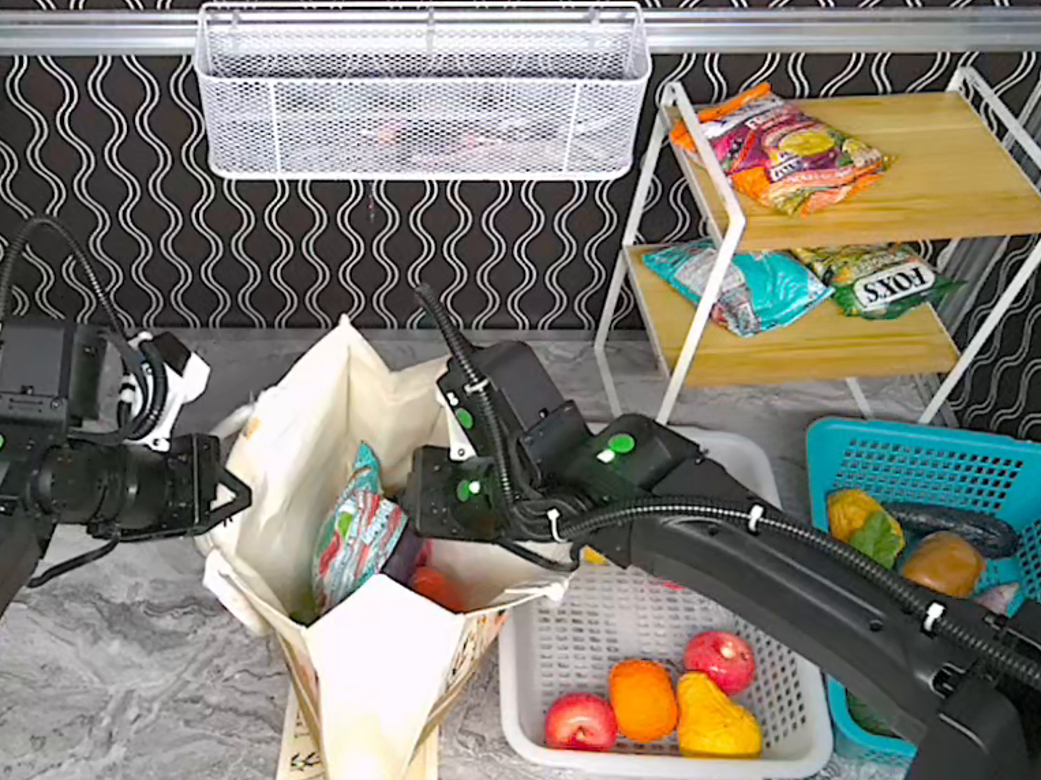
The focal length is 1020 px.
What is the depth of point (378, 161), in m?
0.925
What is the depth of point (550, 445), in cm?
63.9
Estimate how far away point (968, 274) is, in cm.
115.7
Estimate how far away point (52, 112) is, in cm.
104.9
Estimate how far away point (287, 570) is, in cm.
91.5
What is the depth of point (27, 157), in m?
1.089
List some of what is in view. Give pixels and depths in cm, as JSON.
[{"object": "green white snack bag", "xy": [865, 278], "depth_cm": 101.3}, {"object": "orange snack bag", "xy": [774, 152], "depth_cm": 85.5}, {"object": "yellow pear", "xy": [711, 723], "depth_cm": 86.0}, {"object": "orange crinkled fruit", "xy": [644, 690], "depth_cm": 88.2}]
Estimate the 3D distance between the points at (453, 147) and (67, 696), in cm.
61.4
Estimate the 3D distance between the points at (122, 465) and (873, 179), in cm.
66.5
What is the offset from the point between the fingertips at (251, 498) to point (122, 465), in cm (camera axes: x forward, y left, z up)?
-12.2, 6.8, 2.8
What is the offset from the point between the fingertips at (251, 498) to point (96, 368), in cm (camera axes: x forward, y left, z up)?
-13.8, 8.0, 9.0
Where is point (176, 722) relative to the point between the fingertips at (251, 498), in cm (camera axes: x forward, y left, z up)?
14.3, 8.7, -21.1
